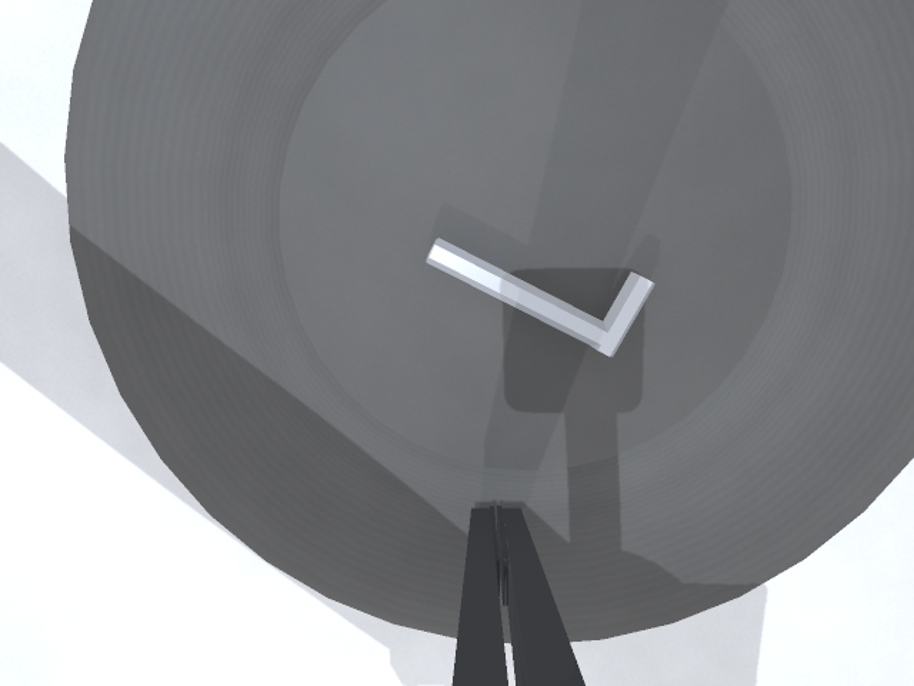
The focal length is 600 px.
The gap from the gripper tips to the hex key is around 6.9 cm.
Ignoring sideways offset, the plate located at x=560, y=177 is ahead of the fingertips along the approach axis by 1.1 cm.
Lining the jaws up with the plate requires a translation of 1.7 cm to the right and 10.2 cm up.
